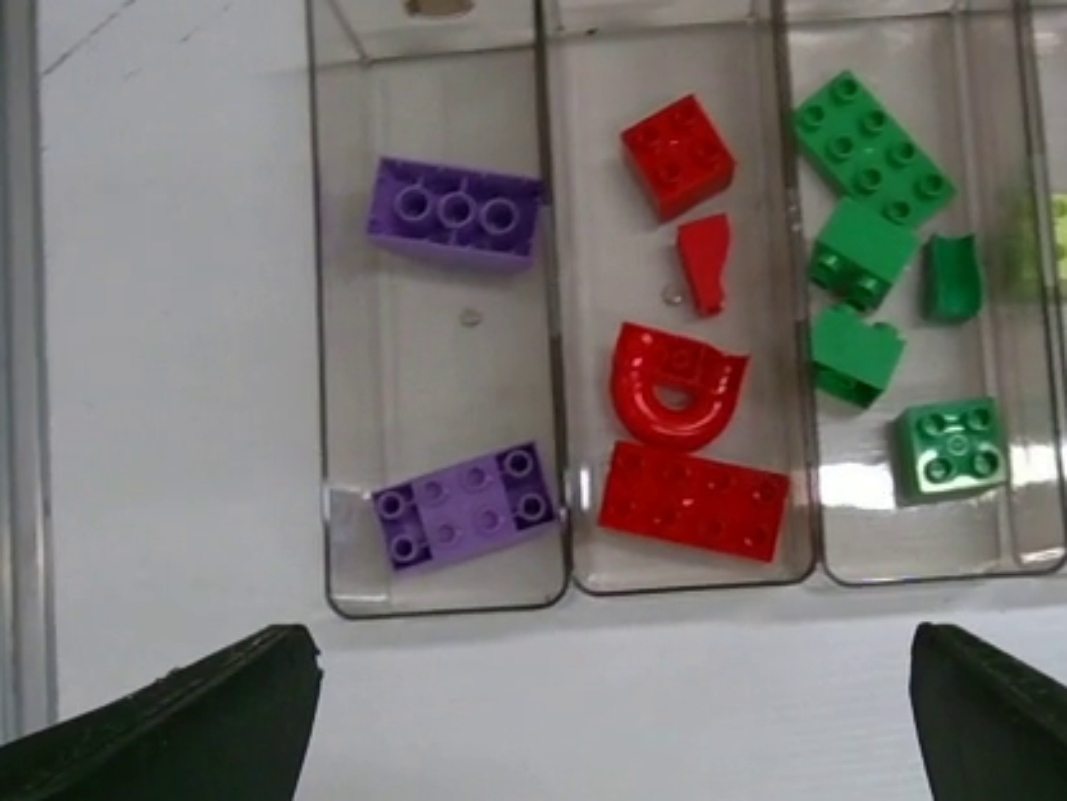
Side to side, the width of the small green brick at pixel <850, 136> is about 1.4 inches.
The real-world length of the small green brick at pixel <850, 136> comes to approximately 2.5 inches.
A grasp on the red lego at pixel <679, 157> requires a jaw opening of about 1.3 inches.
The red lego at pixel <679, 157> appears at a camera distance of 14.3 inches.
